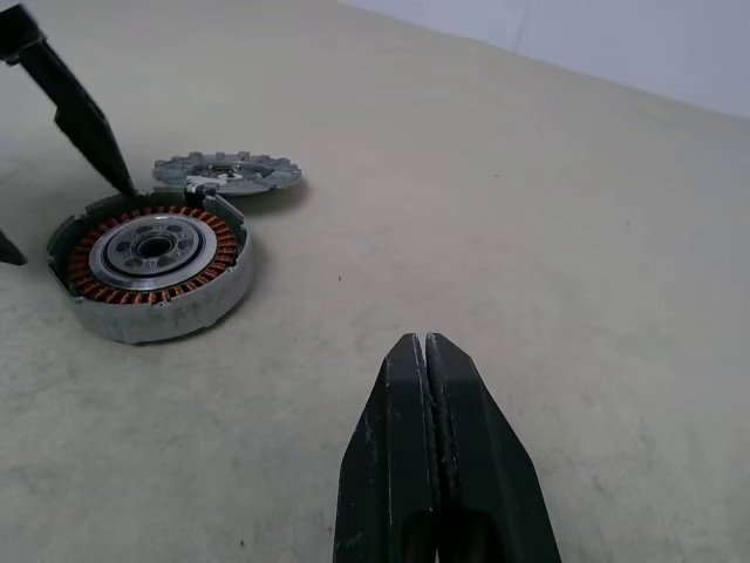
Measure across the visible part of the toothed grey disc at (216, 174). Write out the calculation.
Actual size ≈ 8.3 cm
Endpoints: (152, 174), (301, 174)
Size in pixels = 301 - 152 = 149 px
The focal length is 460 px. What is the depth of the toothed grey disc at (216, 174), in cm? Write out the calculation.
Distance from the camera = focal length × actual size / size in pixels = 460 × 8.3 / 149 = 25.6 cm
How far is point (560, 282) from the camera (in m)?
0.240
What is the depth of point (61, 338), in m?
0.192
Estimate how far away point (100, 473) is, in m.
0.153
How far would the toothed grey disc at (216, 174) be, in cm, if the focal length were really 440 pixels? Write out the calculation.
Distance from the camera = focal length × actual size / size in pixels = 440 × 8.3 / 149 = 24.5 cm
